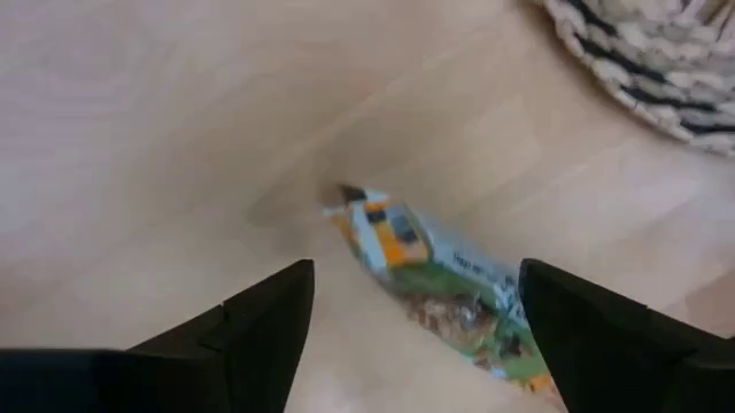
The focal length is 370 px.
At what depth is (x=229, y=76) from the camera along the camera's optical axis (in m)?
0.101

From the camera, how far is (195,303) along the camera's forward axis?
12.0cm

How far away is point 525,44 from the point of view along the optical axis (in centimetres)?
11.2

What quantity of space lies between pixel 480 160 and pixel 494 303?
0.047 m

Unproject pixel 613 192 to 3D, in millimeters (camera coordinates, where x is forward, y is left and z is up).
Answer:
(136, -90, 7)

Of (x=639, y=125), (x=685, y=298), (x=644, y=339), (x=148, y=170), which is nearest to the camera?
(x=644, y=339)

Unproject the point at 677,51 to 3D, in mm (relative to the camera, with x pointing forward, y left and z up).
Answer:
(117, -97, 51)

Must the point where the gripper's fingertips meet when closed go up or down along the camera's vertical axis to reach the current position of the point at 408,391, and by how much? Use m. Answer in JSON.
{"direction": "down", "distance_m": 0.053}

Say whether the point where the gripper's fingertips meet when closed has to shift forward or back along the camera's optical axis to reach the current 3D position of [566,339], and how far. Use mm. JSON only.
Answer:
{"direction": "back", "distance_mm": 38}

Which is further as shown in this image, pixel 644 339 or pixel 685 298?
pixel 685 298

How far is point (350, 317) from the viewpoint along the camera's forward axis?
13.1cm

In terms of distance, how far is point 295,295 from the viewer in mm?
86

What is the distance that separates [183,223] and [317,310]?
0.051m

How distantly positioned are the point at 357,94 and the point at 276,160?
31 millimetres

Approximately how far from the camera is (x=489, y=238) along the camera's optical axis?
0.132 metres

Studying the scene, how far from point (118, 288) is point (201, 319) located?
0.066m

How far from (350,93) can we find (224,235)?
0.058 m

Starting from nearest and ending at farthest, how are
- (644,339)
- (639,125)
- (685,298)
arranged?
1. (644,339)
2. (639,125)
3. (685,298)

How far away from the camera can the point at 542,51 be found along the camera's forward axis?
0.374ft

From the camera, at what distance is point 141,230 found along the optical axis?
10.9cm

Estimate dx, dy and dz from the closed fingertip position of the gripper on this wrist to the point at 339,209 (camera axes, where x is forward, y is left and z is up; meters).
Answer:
(0.008, 0.020, 0.019)

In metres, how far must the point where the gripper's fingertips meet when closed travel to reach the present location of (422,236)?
0.015

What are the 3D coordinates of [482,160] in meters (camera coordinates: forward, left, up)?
(0.122, -0.037, 0.017)

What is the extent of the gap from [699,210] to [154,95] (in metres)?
0.199

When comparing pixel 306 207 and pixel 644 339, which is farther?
pixel 306 207

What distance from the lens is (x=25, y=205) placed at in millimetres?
101
